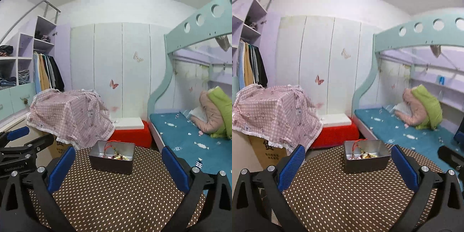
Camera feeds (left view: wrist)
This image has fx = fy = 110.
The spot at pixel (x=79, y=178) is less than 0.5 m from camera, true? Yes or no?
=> yes
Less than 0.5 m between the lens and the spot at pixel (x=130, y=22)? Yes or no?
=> no
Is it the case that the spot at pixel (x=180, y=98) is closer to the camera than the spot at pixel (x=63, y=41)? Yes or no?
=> no
